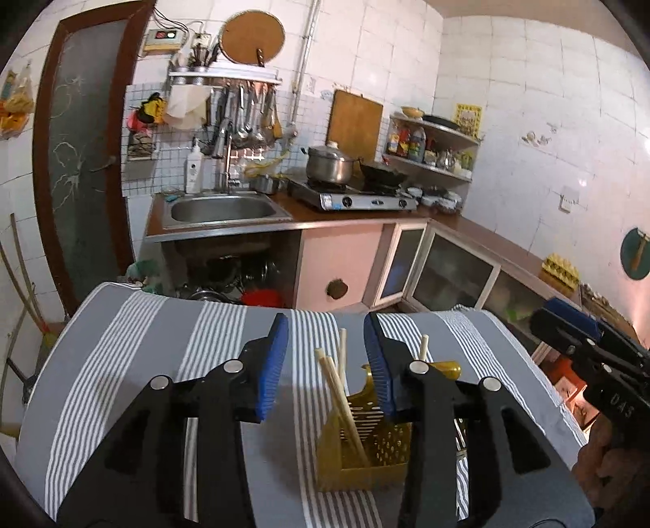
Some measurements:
How far is the steel sink at (221, 211) from where the picture was taken? Roughly is fine. 100 centimetres
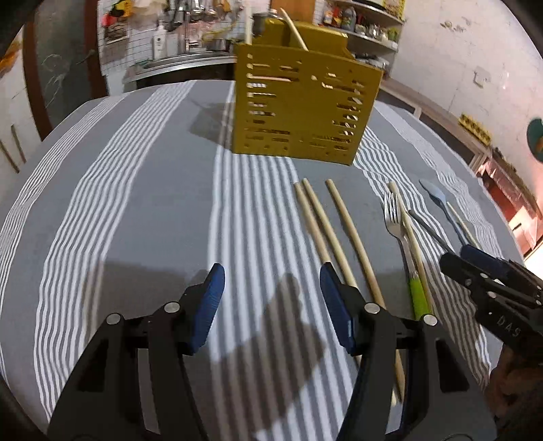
How far is the striped tabletop at (135, 204) from where the picture was taken? Roughly is fine. 17 centimetres
